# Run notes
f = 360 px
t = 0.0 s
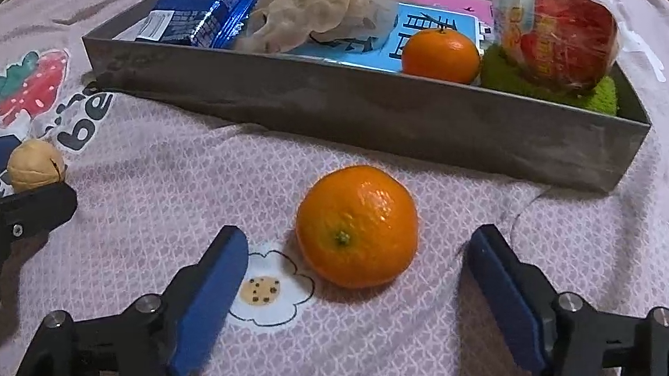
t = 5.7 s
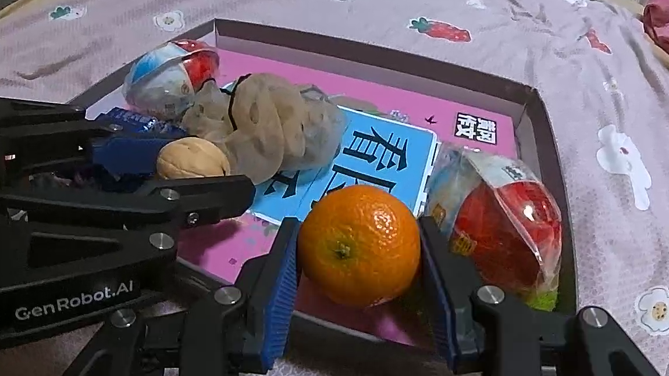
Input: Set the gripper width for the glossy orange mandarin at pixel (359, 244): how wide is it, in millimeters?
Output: 37 mm.
